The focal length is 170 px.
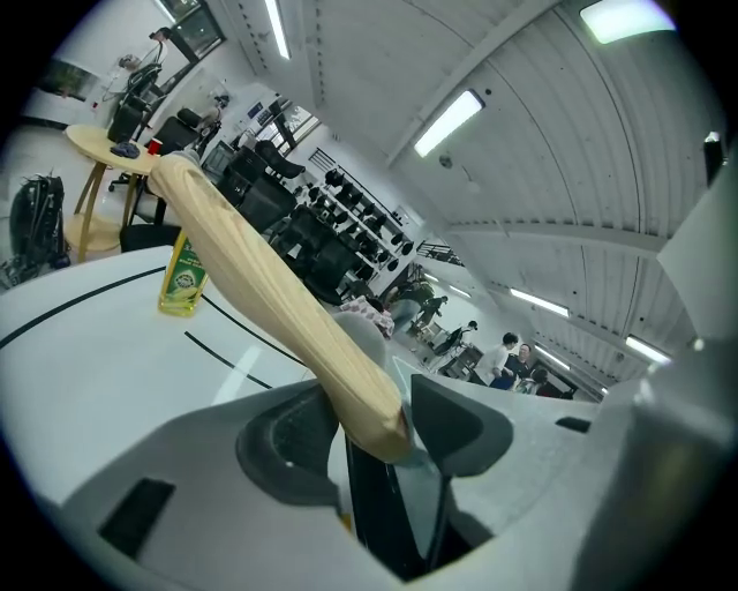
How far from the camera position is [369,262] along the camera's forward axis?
2986 millimetres

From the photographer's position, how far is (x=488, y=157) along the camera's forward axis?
1.496 meters

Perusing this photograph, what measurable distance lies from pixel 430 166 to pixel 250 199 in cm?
272.2

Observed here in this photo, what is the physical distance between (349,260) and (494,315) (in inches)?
169.52

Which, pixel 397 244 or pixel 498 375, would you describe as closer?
pixel 498 375

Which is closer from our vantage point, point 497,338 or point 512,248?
point 512,248

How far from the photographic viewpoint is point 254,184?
2.634 ft

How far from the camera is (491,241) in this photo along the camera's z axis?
111.98 inches

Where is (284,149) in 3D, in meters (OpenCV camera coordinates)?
(-3.344, -5.464, 5.137)

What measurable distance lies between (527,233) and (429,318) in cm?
363.9

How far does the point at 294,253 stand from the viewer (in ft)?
5.769

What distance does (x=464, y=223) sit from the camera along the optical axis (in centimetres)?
311.2

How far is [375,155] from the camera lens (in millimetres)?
2927

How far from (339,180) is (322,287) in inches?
71.16

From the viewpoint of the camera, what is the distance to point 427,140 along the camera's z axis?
5.106ft

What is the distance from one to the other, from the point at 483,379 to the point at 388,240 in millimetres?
2689

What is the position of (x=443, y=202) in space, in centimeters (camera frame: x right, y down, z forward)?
(138.7, -174.4, 303.1)

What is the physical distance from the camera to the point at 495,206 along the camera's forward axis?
81.99 inches

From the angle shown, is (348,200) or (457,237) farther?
(457,237)

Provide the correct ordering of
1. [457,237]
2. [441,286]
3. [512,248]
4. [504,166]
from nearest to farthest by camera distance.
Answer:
[504,166], [512,248], [457,237], [441,286]

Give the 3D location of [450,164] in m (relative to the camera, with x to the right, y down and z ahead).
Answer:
(0.911, -1.487, 1.659)

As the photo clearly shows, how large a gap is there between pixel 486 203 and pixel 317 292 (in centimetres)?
269.1

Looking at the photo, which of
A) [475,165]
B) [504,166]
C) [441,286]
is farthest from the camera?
[441,286]
